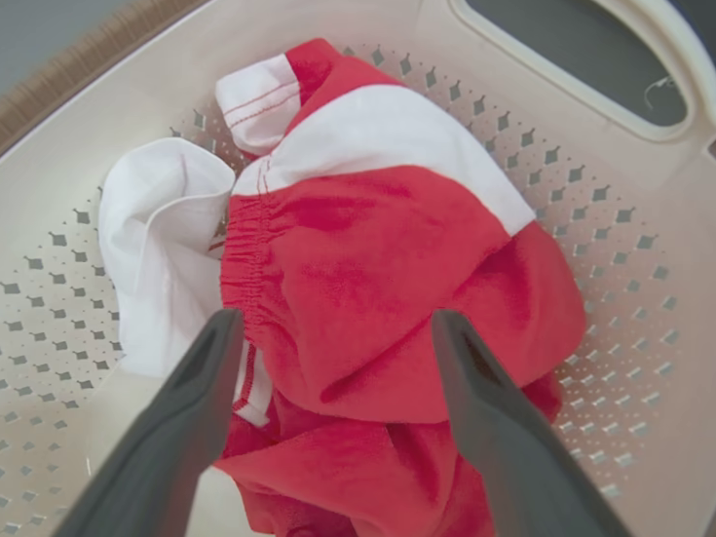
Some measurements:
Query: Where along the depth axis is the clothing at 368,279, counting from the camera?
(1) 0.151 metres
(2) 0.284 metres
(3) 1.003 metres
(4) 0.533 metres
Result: 1
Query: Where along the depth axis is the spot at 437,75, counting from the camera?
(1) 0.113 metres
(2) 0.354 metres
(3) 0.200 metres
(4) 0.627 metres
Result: 3
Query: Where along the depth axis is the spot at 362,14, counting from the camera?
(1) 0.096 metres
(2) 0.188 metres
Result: 2
